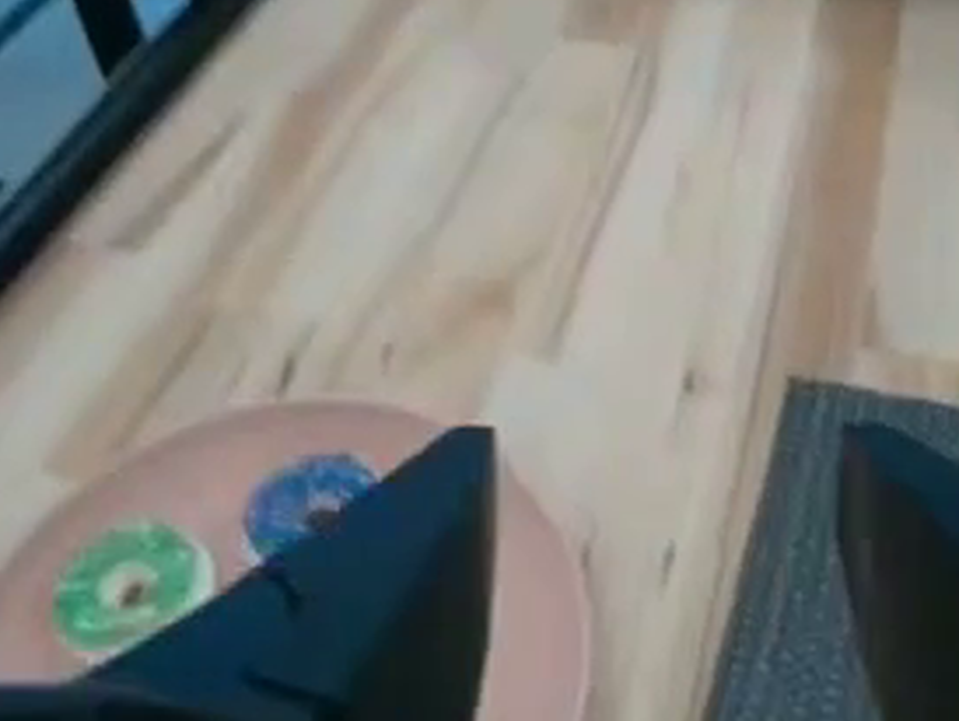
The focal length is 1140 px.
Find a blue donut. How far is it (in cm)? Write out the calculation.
Location: (309, 488)
Edge pixels: (247, 532), (355, 460)
Size in pixels = √((355 − 247)² + (532 − 460)²) = 130 px
Real size ≈ 4.2 cm
Depth = focal length × real size ÷ size in pixels = 1140 × 4.2 ÷ 130 = 36.8 cm
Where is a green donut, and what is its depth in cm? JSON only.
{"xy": [138, 575], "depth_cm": 35.5}
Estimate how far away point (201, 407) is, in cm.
43.2
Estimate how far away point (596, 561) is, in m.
0.37
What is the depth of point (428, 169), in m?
0.53
